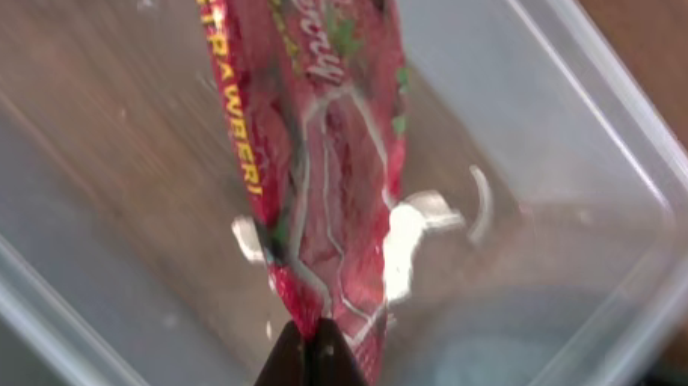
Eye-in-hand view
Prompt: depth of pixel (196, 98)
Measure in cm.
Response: 23.1 centimeters.

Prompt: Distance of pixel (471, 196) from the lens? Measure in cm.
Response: 26.3 centimeters.

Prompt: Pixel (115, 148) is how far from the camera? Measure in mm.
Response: 223 millimeters.

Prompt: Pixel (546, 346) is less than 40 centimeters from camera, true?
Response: Yes.

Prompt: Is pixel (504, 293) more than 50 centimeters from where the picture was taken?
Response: No.

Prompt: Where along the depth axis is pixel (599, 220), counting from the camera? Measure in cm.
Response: 21.6 centimeters.

